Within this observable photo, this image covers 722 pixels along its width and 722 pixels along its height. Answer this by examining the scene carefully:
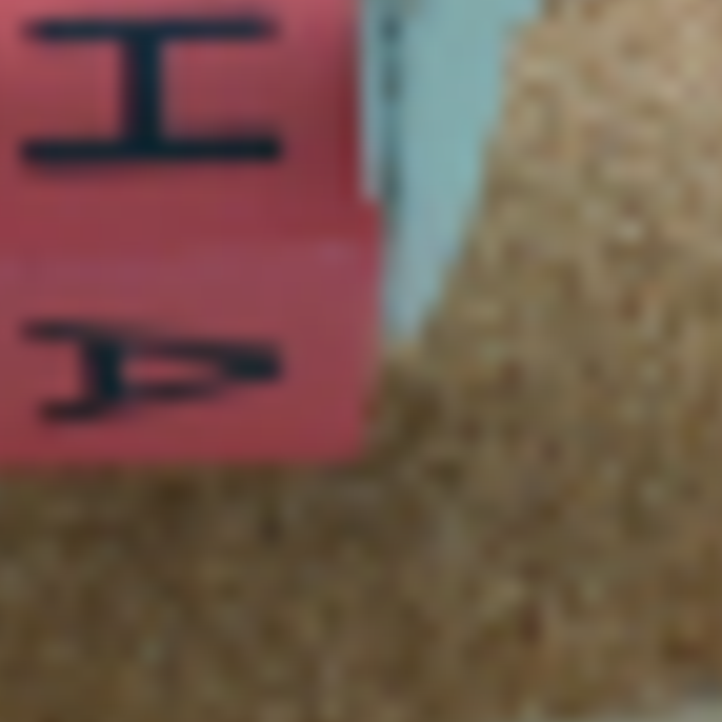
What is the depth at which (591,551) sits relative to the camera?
0.205 m

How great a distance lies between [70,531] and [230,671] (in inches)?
0.83

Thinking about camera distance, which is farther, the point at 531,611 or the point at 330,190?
the point at 531,611

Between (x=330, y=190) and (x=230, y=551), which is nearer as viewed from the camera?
(x=330, y=190)

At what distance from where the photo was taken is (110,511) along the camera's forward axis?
20.6 centimetres

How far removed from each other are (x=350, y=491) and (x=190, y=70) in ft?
0.167

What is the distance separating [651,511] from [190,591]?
0.147ft

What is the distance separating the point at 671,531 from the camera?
0.206 meters

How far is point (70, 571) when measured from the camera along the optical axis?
7.99 inches

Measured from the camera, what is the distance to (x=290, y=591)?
0.663 ft

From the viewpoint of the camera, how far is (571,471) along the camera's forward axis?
209mm

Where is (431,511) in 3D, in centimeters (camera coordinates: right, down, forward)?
(0.7, 1.4, 20.6)

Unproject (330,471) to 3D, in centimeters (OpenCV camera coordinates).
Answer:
(-0.3, 1.1, 20.8)

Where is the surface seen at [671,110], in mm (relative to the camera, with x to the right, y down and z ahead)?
(34, -28, 233)

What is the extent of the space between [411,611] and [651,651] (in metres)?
0.022

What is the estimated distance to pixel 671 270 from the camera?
22.2 centimetres

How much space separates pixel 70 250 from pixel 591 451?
6.4 cm

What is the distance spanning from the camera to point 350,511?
0.206 meters

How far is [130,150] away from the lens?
0.565ft
